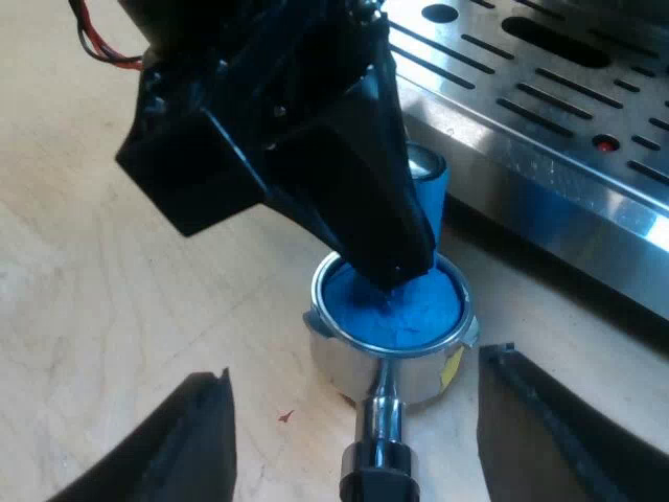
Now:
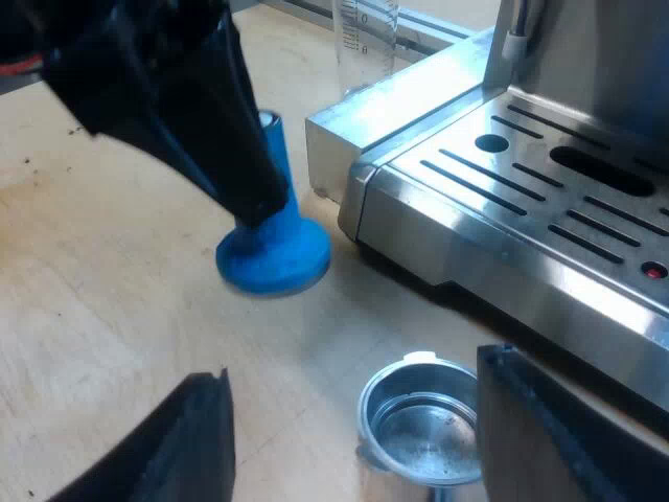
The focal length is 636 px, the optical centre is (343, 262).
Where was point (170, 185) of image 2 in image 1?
[91, 70]
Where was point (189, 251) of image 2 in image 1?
[113, 141]
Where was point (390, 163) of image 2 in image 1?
hidden
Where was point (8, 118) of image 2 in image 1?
out of view
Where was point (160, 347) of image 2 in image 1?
[83, 242]
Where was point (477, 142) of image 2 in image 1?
[424, 12]
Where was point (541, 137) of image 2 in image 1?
[493, 7]
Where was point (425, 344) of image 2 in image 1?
hidden
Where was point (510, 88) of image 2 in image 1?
out of view
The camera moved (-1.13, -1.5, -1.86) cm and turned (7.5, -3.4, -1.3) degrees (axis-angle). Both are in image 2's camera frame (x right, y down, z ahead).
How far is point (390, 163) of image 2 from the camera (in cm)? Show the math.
Same point in image 1: hidden, so can't triangulate
Depth ≈ 34.2 cm
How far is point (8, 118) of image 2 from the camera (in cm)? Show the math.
Same point in image 1: out of view, so can't triangulate
Depth ≈ 50.6 cm
